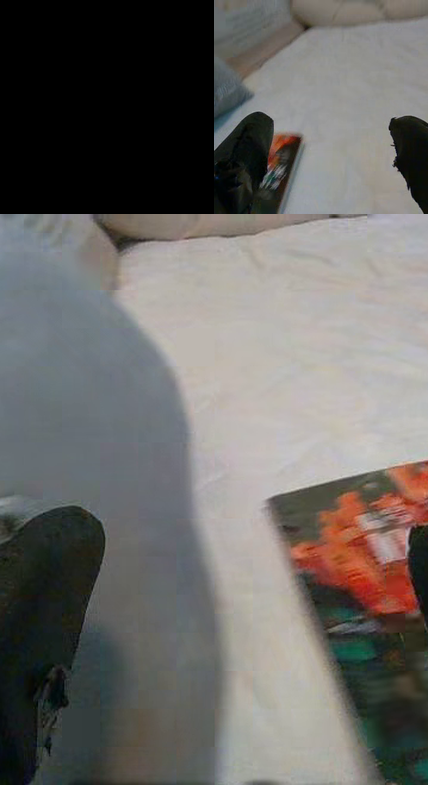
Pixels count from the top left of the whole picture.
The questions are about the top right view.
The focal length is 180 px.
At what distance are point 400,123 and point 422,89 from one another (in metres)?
0.38

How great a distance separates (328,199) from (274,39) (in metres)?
0.73

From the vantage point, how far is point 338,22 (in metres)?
0.97

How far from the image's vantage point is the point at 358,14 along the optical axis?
94.1 cm

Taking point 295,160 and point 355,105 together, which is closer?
point 295,160

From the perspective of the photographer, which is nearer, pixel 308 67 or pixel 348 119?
pixel 348 119

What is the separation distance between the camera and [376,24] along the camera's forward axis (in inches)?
35.74

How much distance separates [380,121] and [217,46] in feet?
1.71

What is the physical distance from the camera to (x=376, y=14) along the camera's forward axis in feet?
3.06

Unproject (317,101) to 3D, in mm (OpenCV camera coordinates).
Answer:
(-9, -15, 440)

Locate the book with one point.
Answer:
[282, 156]

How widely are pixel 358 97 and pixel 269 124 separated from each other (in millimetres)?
353

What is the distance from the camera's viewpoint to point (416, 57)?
55.6 cm

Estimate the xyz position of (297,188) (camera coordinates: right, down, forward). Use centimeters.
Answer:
(-3.4, 11.9, 26.4)

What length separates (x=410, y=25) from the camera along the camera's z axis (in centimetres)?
82.0

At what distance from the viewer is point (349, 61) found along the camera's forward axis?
23.72 inches

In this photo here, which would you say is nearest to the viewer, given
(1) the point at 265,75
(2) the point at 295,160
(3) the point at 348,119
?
(2) the point at 295,160

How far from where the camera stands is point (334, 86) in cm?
48.5
